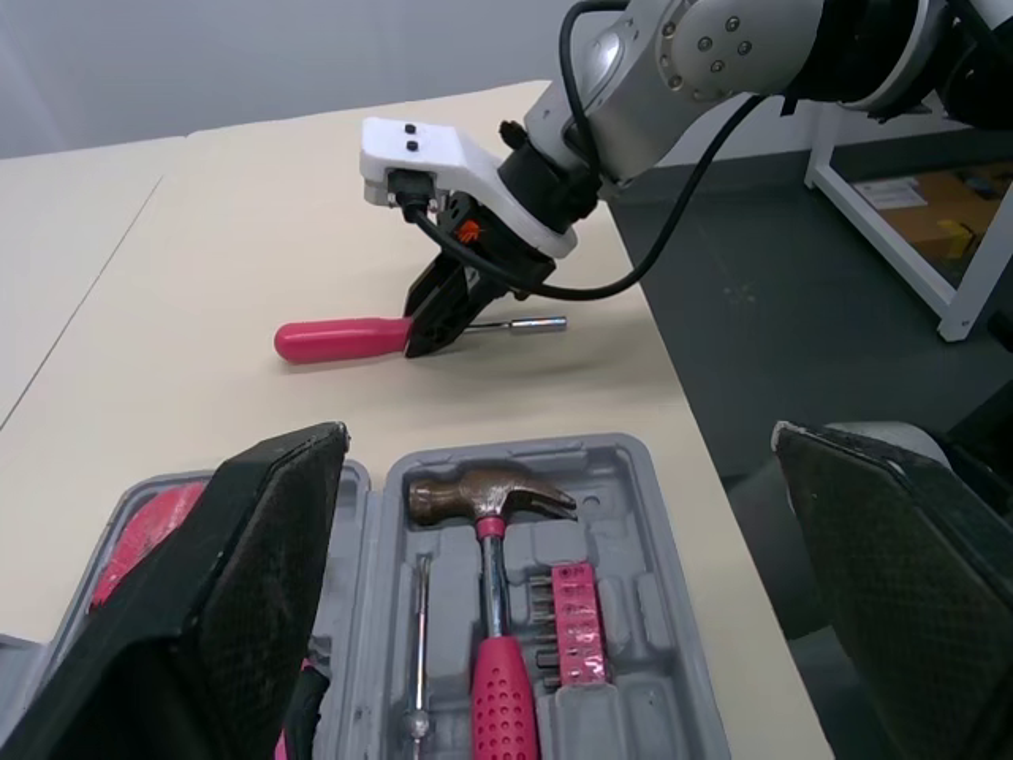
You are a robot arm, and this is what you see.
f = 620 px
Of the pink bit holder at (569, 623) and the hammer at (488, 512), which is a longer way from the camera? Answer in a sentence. As for the pink bit holder at (569, 623) and the hammer at (488, 512), the farther away is the hammer.
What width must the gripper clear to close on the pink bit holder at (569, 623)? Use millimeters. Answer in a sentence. The real-world width of the pink bit holder at (569, 623) is close to 17 mm.
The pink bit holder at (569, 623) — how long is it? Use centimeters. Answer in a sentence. Measured end to end, the pink bit holder at (569, 623) is approximately 4.5 cm.
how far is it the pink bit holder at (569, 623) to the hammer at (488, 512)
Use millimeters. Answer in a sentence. Taking depth into account, the pink bit holder at (569, 623) and the hammer at (488, 512) are 57 mm apart.
